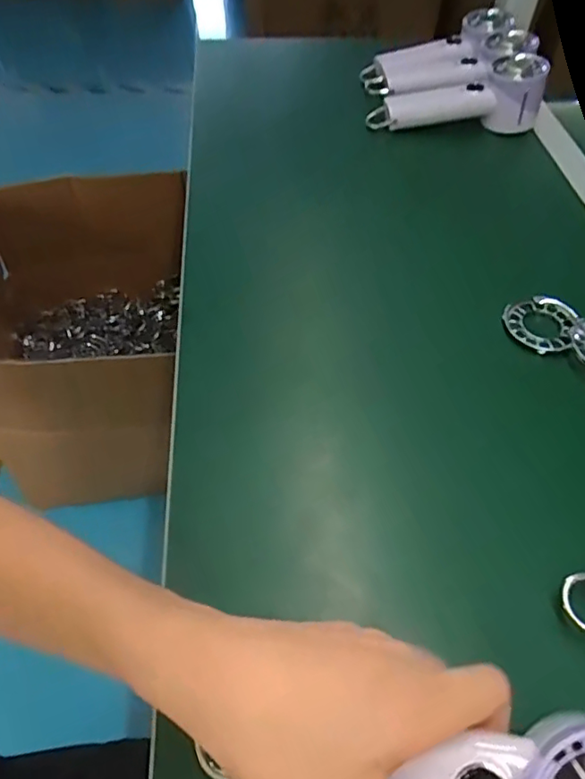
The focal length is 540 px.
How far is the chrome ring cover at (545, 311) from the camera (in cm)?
43.4
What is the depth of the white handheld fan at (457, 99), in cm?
61.9
